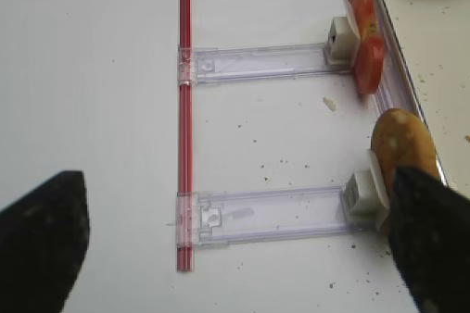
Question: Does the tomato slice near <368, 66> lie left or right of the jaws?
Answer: right

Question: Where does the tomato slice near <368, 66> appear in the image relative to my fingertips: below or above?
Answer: above

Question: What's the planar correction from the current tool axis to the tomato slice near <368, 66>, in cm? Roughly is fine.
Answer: right: 10, then down: 4

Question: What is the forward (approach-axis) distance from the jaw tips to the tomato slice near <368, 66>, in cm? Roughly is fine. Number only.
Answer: 23

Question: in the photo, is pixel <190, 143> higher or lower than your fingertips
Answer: higher

